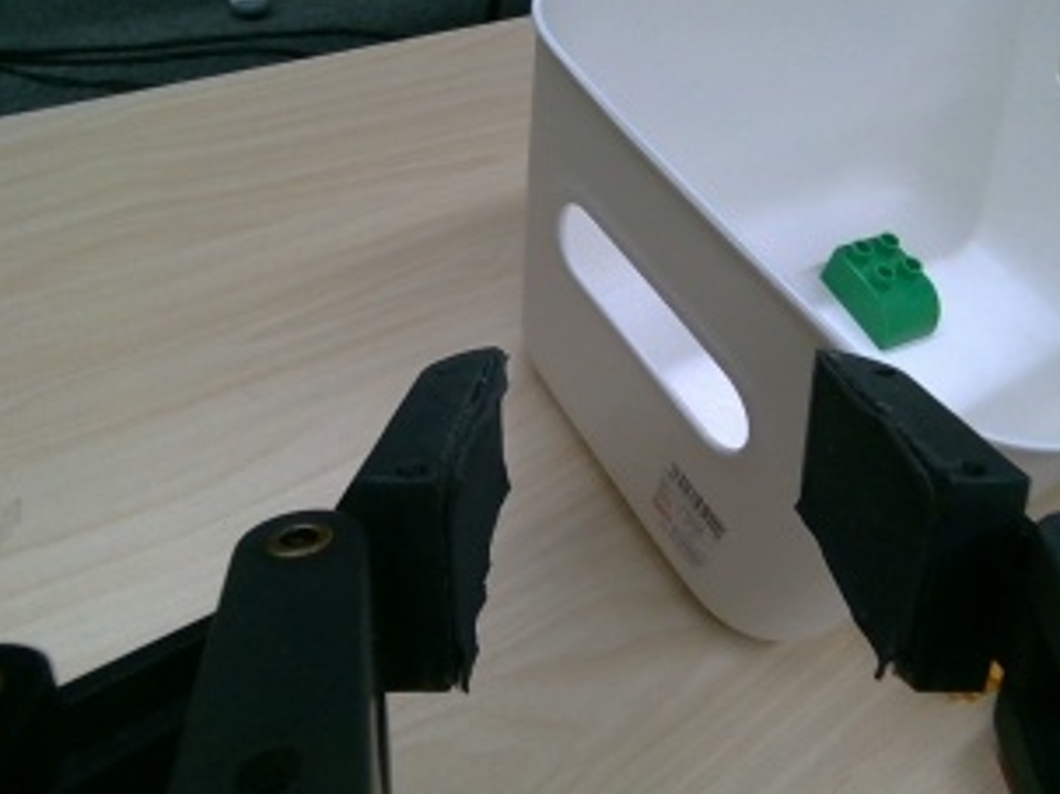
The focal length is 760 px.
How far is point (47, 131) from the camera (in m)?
0.353
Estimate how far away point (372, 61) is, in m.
0.415
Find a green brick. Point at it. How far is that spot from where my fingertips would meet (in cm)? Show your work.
Where the fingertips would meet: pixel (659, 424), depth: about 11.4 cm
Green brick: pixel (879, 288), depth: about 33.6 cm
Forward = object depth - fingertip depth = 33.6 - 11.4 = 22.2 cm
Right of the fingertips: about 11.7 cm
Down from the fingertips: about -4.6 cm
Total distance = sqrt(forward^2 + right^2 + down^2) = sqrt(22.2^2 + 11.7^2 + (-4.6)^2) = 25.5 cm
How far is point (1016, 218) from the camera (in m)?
0.365
